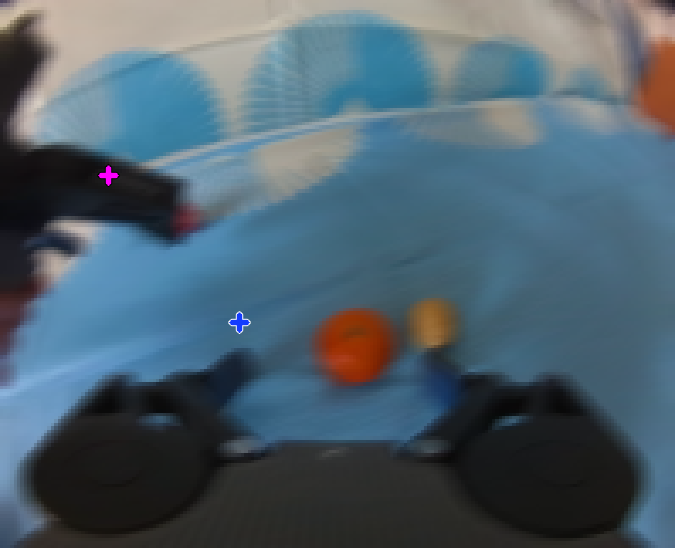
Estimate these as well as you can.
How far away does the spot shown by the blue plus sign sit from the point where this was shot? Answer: About 17.7 cm.
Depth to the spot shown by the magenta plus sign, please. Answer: About 11.0 cm.
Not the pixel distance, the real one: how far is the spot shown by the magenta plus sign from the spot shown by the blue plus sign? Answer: About 10.9 cm.
